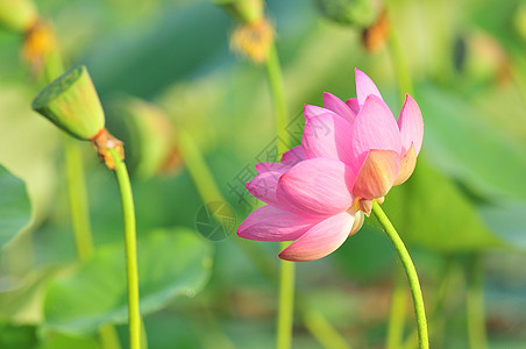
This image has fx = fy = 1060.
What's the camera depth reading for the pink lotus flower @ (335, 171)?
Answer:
Roughly 0.816m.
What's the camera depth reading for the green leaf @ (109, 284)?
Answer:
Roughly 1.210m.
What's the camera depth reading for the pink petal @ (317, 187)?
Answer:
Roughly 0.807m.
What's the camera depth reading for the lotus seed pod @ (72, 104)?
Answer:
Roughly 0.898m.
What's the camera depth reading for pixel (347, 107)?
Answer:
Roughly 0.863m.
